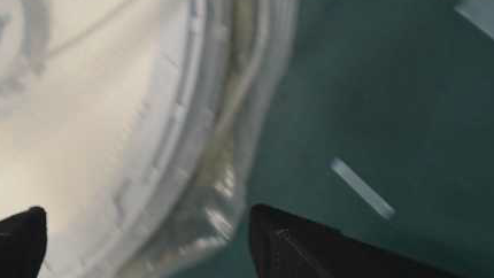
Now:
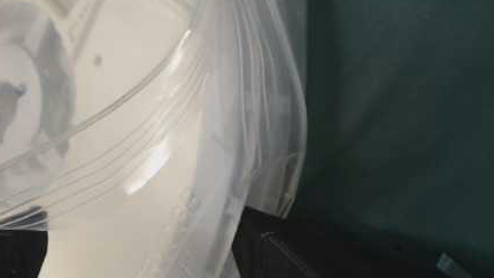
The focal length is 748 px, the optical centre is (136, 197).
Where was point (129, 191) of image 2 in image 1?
[94, 109]
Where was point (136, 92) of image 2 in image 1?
[107, 25]
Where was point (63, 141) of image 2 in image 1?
[40, 65]
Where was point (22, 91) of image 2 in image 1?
[7, 20]
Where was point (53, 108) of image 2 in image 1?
[34, 38]
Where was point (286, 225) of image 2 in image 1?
on the gripper
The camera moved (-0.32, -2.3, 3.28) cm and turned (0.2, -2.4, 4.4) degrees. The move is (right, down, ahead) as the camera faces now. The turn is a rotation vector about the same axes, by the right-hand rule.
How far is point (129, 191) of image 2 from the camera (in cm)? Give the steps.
Match in image 1: (94, 109)
Lens distortion: small
Without the rotation = (94, 109) rotated by (-0.2, 2.4, -4.4) degrees = (119, 114)
Parallax in y = 114 - 191 = -77 px
Pixels from centre = 114 - 197 = -83 px
Depth = (focal length * move down - pixels from centre * move ahead) / parallax = (748 * (-2.3) - (-83) * 3.28) / (-77) = (-1720.4 - (-272.24)) / (-77) = -1448.16 / (-77) = 18.8 cm
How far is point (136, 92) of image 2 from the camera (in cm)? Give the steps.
Match in image 1: (107, 25)
Lens distortion: small
Without the rotation = (107, 25) rotated by (-0.2, 2.4, -4.4) degrees = (125, 29)
Parallax in y = 29 - 92 = -63 px
Pixels from centre = 29 - 197 = -168 px
Depth = (focal length * move down - pixels from centre * move ahead) / parallax = (748 * (-2.3) - (-168) * 3.28) / (-63) = (-1720.4 - (-551.04)) / (-63) = -1169.36 / (-63) = 18.6 cm
